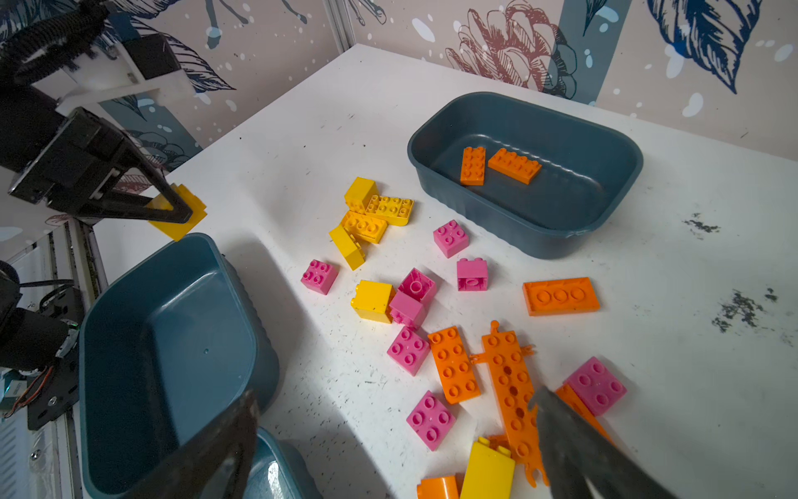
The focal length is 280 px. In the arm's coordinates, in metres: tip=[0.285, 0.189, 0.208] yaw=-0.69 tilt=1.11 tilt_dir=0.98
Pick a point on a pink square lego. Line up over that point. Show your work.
Pink square lego: pixel (430, 420)
Spot straight below the gripper: (436, 440)
Offset right in the image ≈ -0.004 m
Offset up in the image ≈ 0.014 m
Image right, in the arm's axes = (cos(yaw), sin(yaw)) = (cos(-0.69), sin(-0.69)) = (0.771, -0.637)
Image up, in the arm's axes = (-sin(yaw), cos(yaw)) = (0.637, 0.771)
Move = offset right * image right + offset up * image up = -0.004 * (0.771, -0.637) + 0.014 * (0.637, 0.771) = (0.006, 0.013) m
New position = tip + move = (0.285, 0.189) + (0.006, 0.013) = (0.291, 0.202) m
Distance to move = sqrt(0.006^2 + 0.013^2) = 0.014 m
Already lined up (within 0.02 m)? 0.014 < 0.02, so yes
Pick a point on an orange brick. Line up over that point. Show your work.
Orange brick: pixel (550, 297)
Spot straight below the gripper: (436, 440)
Offset right in the image ≈ 0.126 m
Offset up in the image ≈ 0.113 m
Image right, in the arm's axes = (cos(yaw), sin(yaw)) = (cos(-0.69), sin(-0.69)) = (0.771, -0.637)
Image up, in the arm's axes = (-sin(yaw), cos(yaw)) = (0.637, 0.771)
Move = offset right * image right + offset up * image up = 0.126 * (0.771, -0.637) + 0.113 * (0.637, 0.771) = (0.169, 0.007) m
New position = tip + move = (0.285, 0.189) + (0.169, 0.007) = (0.454, 0.196) m
Distance to move = sqrt(0.169^2 + 0.007^2) = 0.169 m
Already lined up (within 0.02 m)? 0.169 >= 0.02, so no
